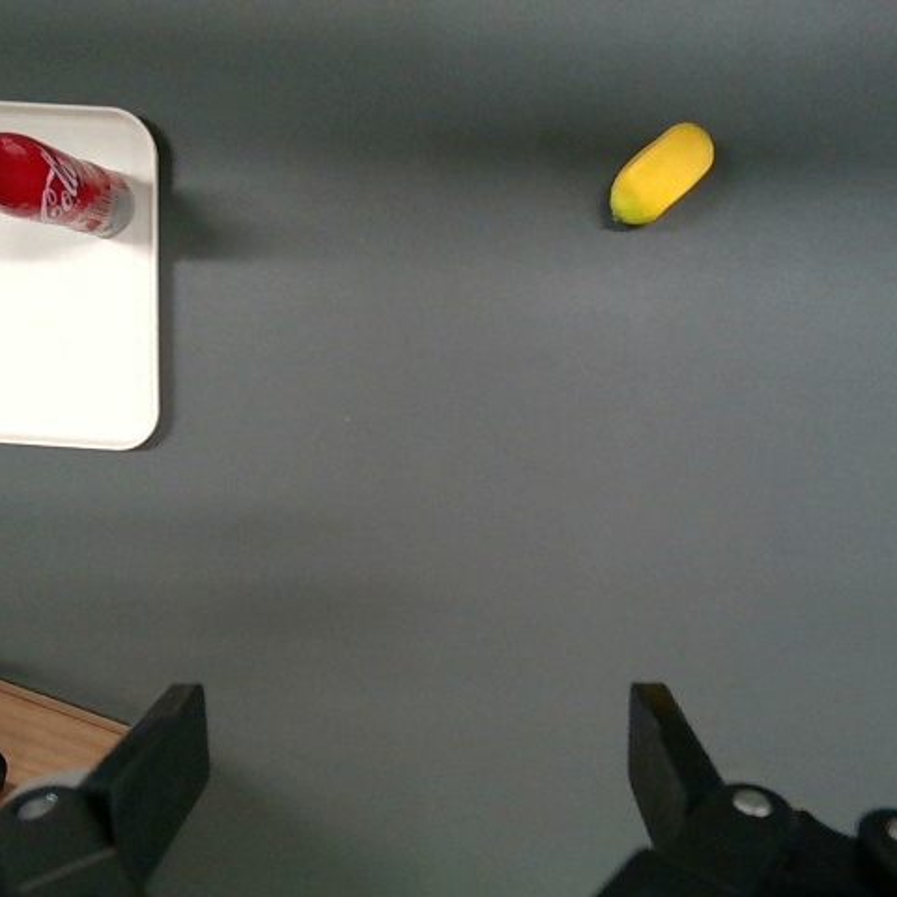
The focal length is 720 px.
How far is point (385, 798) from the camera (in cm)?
64.9
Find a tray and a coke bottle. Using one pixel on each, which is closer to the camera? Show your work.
Tray: at (0, 327), depth ≈ 58.2 cm
Coke bottle: at (32, 182), depth ≈ 44.9 cm
Compare the depths: 44.9 < 58.2
Closer: coke bottle
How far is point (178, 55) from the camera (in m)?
0.55
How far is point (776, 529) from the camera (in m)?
0.60
